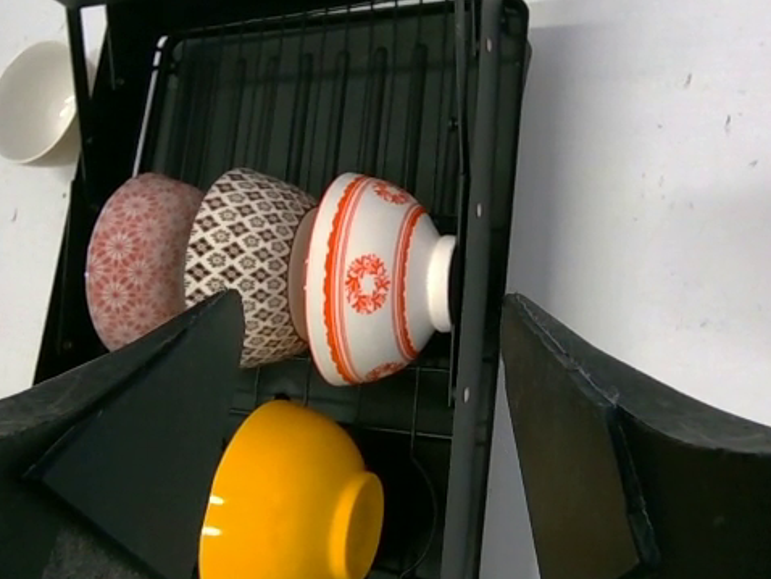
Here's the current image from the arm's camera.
To line up with the yellow-orange bowl at (297, 502), the gripper must shift left.
Measured from the fingertips, the red-on-white bowl at (379, 263) is 14.6 cm away.
